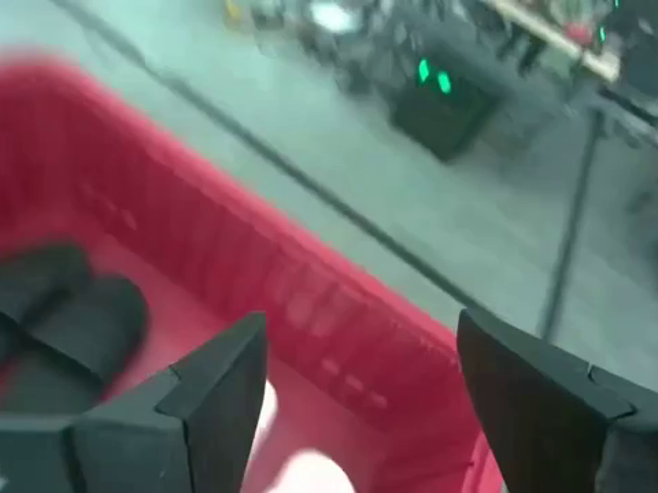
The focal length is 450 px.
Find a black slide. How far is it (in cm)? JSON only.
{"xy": [88, 337], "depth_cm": 43.6}
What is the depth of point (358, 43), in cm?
310.6
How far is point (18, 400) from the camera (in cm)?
40.5
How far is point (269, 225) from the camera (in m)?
0.414
